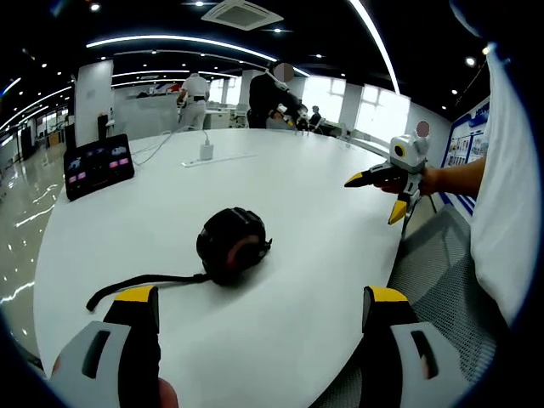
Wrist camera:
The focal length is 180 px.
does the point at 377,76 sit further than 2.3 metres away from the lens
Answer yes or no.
Yes

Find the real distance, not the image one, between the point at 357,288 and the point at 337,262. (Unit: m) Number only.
0.060

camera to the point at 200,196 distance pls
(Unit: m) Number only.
0.378

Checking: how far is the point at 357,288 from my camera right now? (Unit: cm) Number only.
23.2

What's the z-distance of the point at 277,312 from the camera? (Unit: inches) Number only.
7.4

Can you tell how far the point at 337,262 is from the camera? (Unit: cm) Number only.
27.7

